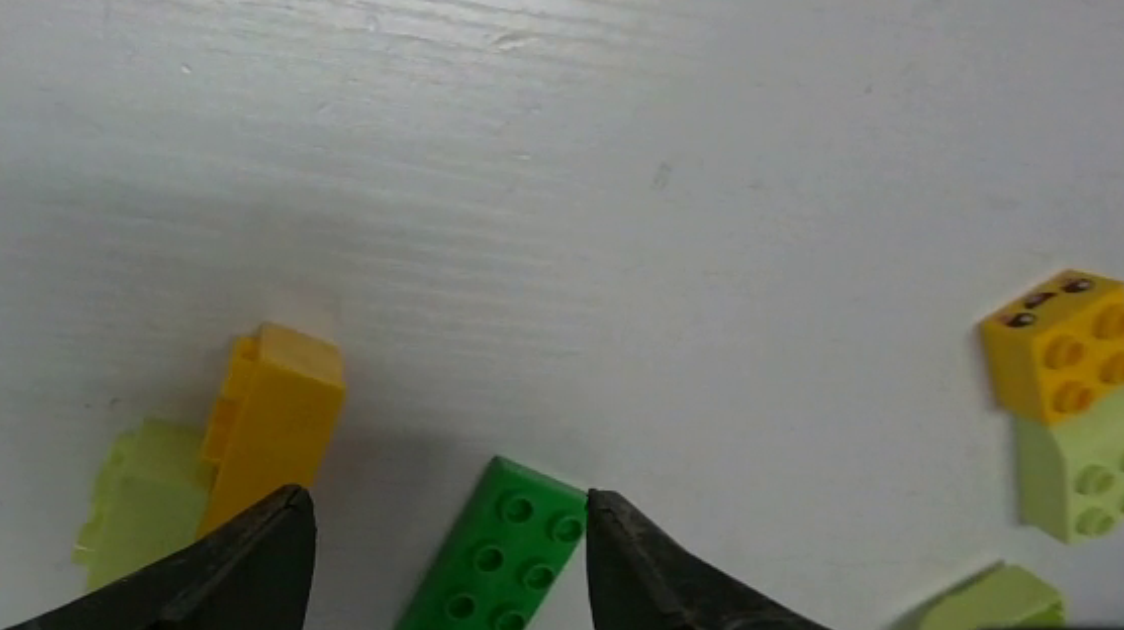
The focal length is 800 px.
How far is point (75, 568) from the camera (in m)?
0.20
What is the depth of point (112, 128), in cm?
16.7
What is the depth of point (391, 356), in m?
0.20
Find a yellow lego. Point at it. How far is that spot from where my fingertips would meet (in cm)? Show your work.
Where the fingertips would meet: at (447, 506), depth: about 14.9 cm
Yellow lego: at (1060, 344), depth: about 21.6 cm
Forward = object depth - fingertip depth = 21.6 - 14.9 = 6.7 cm
Right of the fingertips: about 16.6 cm
Down from the fingertips: about -3.7 cm
Total distance = sqrt(forward^2 + right^2 + down^2) = sqrt(6.7^2 + 16.6^2 + (-3.7)^2) = 18.3 cm
